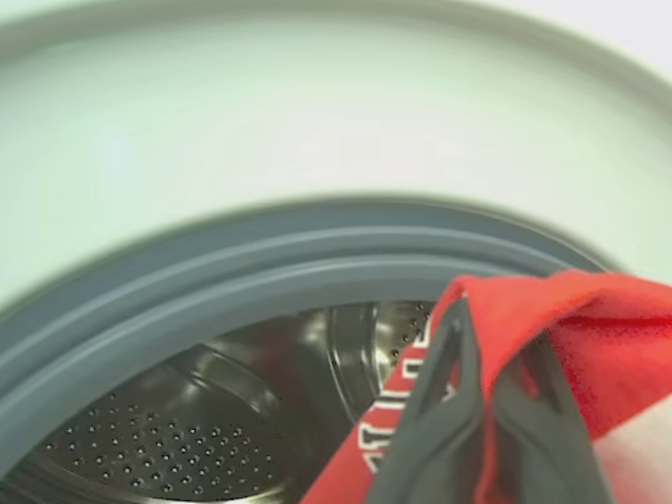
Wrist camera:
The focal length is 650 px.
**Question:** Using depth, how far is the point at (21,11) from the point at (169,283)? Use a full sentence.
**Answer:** The 3D distance between the point at (21,11) and the point at (169,283) comes to 7.4 centimetres.

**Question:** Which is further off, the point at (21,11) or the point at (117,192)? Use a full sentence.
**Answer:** Between the point at (21,11) and the point at (117,192), the one lying at greater depth is the point at (117,192).

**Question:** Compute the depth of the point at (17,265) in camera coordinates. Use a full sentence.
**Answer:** The range from the camera to the point at (17,265) is 17.9 centimetres.

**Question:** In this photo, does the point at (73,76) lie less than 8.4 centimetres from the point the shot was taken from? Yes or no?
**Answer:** No.

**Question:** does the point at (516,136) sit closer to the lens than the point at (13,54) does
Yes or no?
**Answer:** No.

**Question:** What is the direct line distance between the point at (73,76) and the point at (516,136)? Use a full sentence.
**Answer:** The 3D distance between the point at (73,76) and the point at (516,136) comes to 11.7 centimetres.

